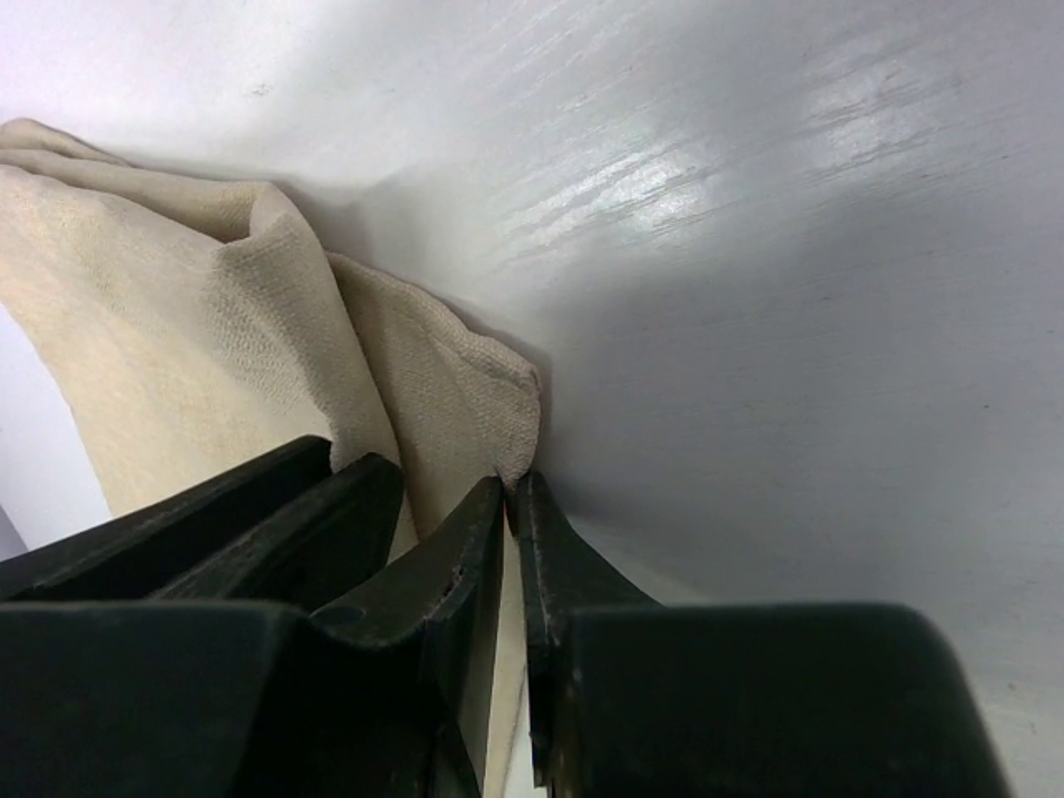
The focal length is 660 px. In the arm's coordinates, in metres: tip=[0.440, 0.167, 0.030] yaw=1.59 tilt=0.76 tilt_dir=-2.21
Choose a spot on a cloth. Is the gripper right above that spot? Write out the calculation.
Cloth: pixel (238, 374)
Going straight down, the gripper lands at: (514, 486)
Gap right in the picture ≈ -0.069 m
Gap up in the picture ≈ 0.019 m
Picture right, in the arm's axes = (cos(yaw), sin(yaw)) = (cos(1.59), sin(1.59)) = (-0.019, 1.000)
Picture up, in the arm's axes = (-sin(yaw), cos(yaw)) = (-1.000, -0.019)
Move = gap right × picture right + gap up × picture up = -0.069 × (-0.019, 1.000) + 0.019 × (-1.000, -0.019) = (-0.018, -0.069) m
New position = tip + move = (0.440, 0.167) + (-0.018, -0.069) = (0.422, 0.098) m
Distance to move = √((-0.018)² + (-0.069)²) = 0.071 m
Lined up (within 0.02 m)? 0.071 ≥ 0.02, so no
